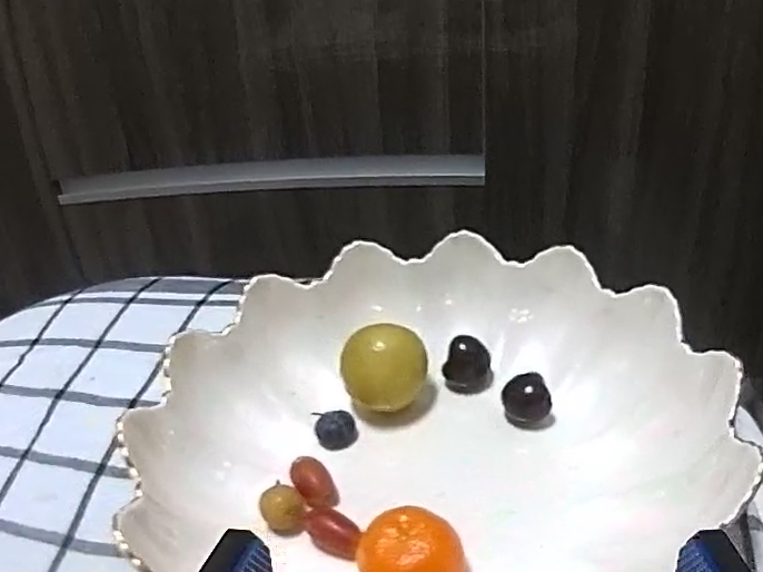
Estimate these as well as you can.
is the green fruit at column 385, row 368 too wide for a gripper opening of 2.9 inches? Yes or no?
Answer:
No
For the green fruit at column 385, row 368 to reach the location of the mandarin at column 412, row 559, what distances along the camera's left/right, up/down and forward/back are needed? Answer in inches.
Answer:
Right by 0.8 inches; down by 2.9 inches; back by 3.4 inches
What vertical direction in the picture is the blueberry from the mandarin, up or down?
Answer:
Up
